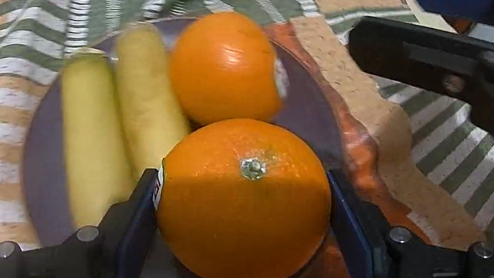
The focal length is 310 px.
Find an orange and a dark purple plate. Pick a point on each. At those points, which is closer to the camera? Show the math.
Orange: pixel (224, 69), depth: about 14.0 cm
Dark purple plate: pixel (306, 93), depth: about 18.9 cm
Compare the depths: 14.0 < 18.9
Closer: orange
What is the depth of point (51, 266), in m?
0.060
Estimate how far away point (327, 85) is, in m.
0.207
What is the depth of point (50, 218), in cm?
13.0
